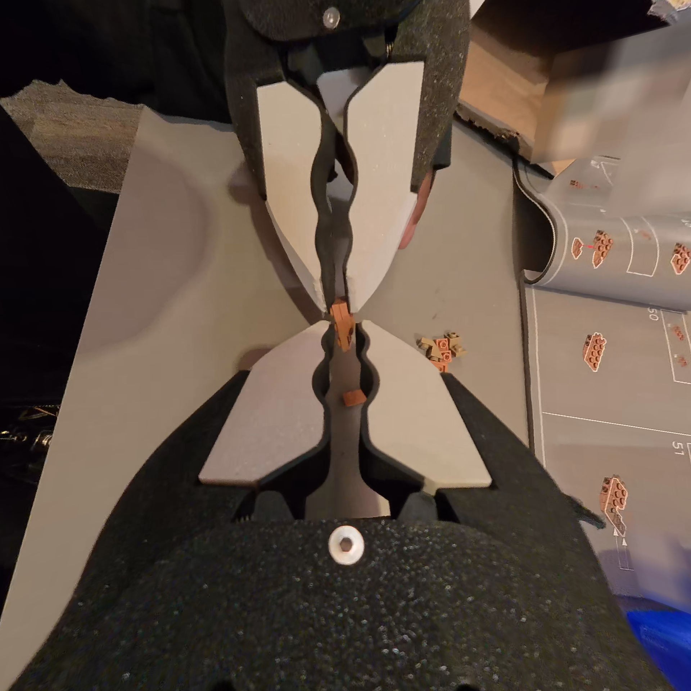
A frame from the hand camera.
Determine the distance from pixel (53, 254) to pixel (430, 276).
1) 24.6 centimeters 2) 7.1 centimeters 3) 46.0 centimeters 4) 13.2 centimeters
1
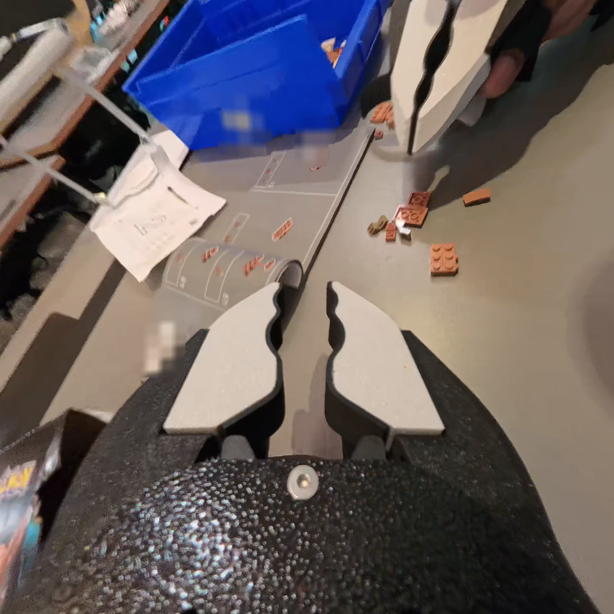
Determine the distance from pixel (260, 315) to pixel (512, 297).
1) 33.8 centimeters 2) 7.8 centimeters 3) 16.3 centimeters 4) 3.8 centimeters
3
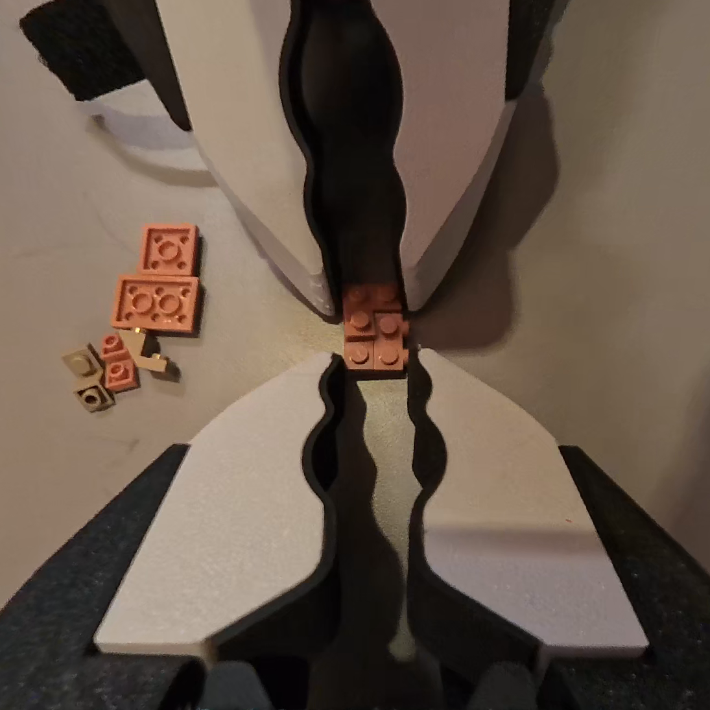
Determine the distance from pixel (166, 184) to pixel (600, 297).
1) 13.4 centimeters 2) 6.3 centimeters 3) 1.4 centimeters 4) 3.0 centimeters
1
